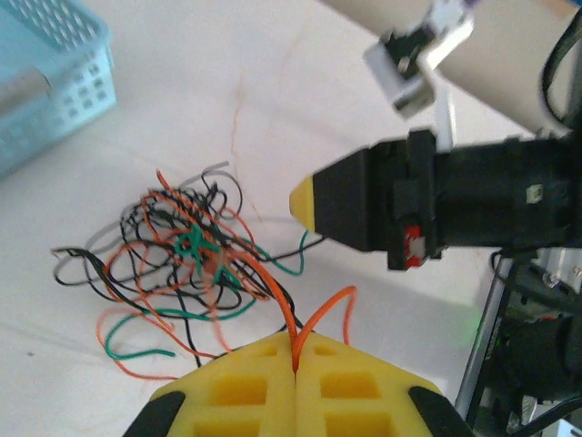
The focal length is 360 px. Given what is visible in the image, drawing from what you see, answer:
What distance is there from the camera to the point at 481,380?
1.005 feet

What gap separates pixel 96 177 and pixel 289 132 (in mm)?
187

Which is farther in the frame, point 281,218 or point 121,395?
point 281,218

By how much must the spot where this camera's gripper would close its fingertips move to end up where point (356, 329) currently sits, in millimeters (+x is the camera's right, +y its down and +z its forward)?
(54, 60, 210)

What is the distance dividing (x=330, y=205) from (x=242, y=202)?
5.36 inches

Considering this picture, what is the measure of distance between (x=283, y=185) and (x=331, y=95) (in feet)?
0.45

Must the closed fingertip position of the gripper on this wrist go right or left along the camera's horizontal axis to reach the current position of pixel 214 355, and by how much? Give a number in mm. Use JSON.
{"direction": "left", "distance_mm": 60}

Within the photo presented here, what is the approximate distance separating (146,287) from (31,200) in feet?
0.39

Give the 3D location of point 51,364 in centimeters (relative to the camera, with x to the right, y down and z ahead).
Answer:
(-16.7, 10.2, 24.5)

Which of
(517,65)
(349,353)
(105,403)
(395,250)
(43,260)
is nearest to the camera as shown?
(349,353)

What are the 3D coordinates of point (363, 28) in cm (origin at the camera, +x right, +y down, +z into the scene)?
(9.5, -25.1, 47.1)

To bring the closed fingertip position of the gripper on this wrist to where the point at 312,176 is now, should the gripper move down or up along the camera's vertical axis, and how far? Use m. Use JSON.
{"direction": "up", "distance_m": 0.060}

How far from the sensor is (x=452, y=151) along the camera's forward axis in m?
0.18

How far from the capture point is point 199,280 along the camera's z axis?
29.0cm

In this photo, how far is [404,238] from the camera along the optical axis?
171 millimetres

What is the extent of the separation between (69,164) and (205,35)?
0.690ft

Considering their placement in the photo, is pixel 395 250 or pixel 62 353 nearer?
pixel 395 250

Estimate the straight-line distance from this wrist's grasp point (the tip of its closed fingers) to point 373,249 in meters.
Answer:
0.12

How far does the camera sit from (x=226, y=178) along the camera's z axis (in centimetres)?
33.4

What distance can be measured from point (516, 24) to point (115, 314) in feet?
1.66

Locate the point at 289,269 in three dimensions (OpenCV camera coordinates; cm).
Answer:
(-0.2, 4.4, 31.2)

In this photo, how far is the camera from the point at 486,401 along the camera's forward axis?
0.983ft

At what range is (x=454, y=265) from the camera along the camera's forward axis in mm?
351

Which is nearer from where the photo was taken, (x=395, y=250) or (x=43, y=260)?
(x=395, y=250)

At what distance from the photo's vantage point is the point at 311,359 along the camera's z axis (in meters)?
0.08

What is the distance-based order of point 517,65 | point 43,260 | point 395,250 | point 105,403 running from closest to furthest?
point 395,250
point 105,403
point 43,260
point 517,65

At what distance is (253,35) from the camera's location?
1.374ft
